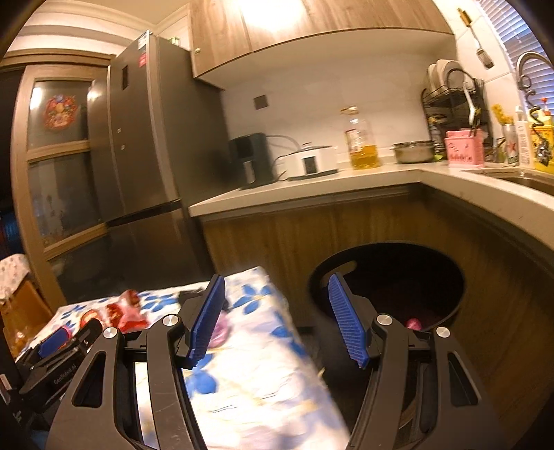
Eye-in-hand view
(1) Estimate the distance from the camera to the surface at <448, 135>. Report lengths in inches.
Solution: about 21.7in
(2) Estimate the distance from the camera to the surface at <145, 198>. Report lengths in inches.
Solution: about 33.7in
(3) Estimate the distance from the camera to the surface at <324, 286>. Report lengths in inches.
Solution: about 13.1in
(4) Estimate the distance from the camera to the surface at <232, 356>. Report lengths in inches.
Solution: about 10.3in
(5) Estimate the distance from the camera to the surface at <384, 304>. Report lengths in inches.
Solution: about 14.0in
(6) Estimate the distance from the camera to the surface at <124, 167>. Report lengths in inches.
Solution: about 33.2in
(7) What's the depth of the surface at <209, 84> in this frame? Report lengths in inches.
Solution: about 43.5in
(8) Please estimate how far the surface at <145, 198> lies from the surface at <324, 286>. Report lengths in inches.
Solution: about 35.1in
